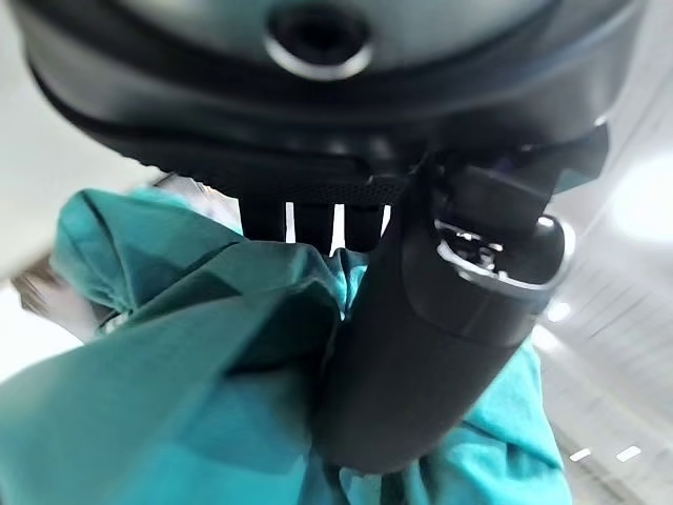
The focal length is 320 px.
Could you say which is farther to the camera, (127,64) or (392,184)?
(392,184)

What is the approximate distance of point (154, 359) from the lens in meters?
0.08

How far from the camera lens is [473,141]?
6.1 centimetres

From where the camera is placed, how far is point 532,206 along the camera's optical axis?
63mm

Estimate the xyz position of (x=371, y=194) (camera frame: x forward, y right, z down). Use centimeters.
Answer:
(8.7, 0.5, -1.9)

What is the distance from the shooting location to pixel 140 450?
2.37 inches

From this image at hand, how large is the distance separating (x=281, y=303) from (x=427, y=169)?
0.160 feet

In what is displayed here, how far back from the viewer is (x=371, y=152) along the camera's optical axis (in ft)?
0.20

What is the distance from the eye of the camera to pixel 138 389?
68mm

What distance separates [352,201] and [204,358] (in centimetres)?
5.6

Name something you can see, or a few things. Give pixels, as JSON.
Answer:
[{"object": "teal cloth", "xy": [159, 400]}]

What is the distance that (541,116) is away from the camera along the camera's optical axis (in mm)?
56

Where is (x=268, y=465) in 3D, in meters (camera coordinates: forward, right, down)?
(0.080, -0.021, 0.050)

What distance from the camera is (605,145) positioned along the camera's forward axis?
0.07 m

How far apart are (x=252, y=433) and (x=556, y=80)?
0.10m

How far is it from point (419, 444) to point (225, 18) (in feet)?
0.32

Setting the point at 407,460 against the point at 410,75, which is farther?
the point at 407,460
